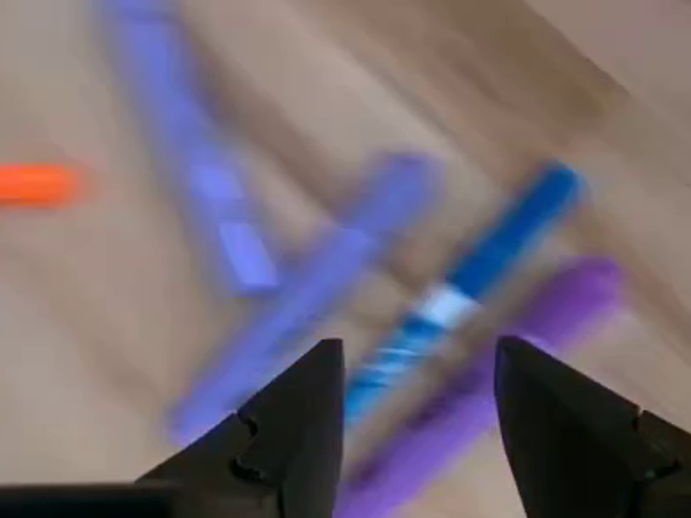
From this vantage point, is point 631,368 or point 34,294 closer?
point 631,368

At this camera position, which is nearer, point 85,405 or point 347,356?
point 347,356

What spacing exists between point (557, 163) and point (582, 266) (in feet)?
0.103

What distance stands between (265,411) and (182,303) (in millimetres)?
141

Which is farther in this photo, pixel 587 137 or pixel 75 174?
pixel 75 174

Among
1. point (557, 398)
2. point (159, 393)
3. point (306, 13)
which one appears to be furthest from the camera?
point (159, 393)

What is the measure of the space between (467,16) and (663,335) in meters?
0.111

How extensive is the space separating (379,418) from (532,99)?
0.112m

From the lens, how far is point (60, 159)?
0.706ft

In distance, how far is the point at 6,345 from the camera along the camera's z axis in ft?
0.758

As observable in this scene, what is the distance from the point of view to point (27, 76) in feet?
0.709

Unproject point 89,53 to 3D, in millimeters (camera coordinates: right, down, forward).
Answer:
(-91, -73, 208)

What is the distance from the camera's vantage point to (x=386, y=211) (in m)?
0.170

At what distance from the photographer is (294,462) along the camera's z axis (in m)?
0.065

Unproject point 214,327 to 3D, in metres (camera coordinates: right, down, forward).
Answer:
(-0.046, 0.024, 0.204)

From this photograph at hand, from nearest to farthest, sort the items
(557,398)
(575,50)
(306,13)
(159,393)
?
(557,398) < (575,50) < (306,13) < (159,393)

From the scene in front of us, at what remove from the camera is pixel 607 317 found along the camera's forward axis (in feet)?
0.547

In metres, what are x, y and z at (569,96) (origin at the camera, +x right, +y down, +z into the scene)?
(0.066, -0.048, 0.164)

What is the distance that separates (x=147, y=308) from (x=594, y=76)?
0.168 m

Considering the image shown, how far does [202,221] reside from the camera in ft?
0.659

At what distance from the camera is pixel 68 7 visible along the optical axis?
0.683 ft

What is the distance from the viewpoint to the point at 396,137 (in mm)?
180

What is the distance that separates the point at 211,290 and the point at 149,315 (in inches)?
1.08
